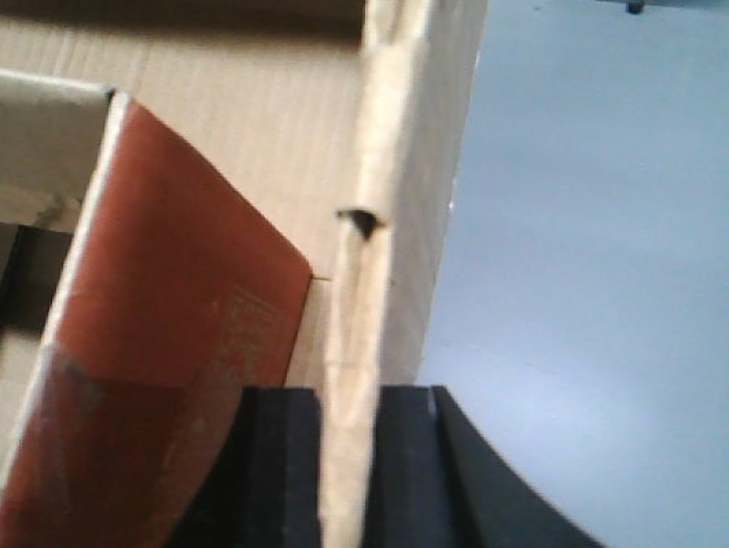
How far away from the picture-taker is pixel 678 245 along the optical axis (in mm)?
1114

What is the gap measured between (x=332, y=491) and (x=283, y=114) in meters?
0.230

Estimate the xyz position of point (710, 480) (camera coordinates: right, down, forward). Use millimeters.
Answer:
(527, 314, 1069)

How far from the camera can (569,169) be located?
3.740 feet

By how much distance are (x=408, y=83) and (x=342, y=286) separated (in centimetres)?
3.7

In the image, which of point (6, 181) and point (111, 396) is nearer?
point (111, 396)

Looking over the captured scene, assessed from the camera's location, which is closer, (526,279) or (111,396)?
(111,396)

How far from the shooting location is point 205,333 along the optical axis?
0.670ft

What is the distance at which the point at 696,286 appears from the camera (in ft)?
3.621

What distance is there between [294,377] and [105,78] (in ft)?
0.541

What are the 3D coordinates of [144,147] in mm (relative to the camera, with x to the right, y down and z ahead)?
(-53, -30, 160)

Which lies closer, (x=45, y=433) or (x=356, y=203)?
(x=356, y=203)

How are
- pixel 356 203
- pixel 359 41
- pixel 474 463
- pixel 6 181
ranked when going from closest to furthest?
pixel 474 463 < pixel 356 203 < pixel 6 181 < pixel 359 41

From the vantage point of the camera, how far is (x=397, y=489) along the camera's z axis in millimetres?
92

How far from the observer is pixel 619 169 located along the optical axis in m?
1.143

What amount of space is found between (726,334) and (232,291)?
108.4 cm

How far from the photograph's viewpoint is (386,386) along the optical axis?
11.1 centimetres

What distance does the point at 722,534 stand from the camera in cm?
106.1

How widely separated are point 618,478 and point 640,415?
0.336 ft

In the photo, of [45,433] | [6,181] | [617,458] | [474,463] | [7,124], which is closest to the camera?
[474,463]

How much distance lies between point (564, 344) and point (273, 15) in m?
0.895

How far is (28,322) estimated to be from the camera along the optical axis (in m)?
0.292

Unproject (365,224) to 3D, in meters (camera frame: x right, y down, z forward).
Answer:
(0.000, -0.008, 0.113)
